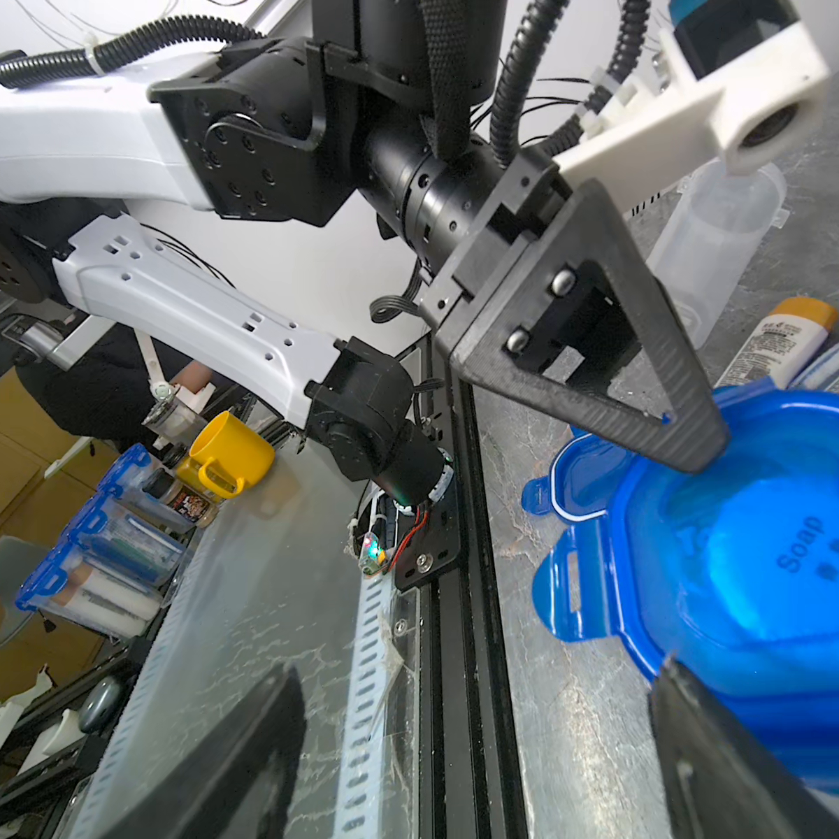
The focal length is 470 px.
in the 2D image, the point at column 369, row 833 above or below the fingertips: below
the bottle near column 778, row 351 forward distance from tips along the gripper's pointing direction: 22.6 cm
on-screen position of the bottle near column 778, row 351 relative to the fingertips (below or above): above
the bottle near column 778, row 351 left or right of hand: right
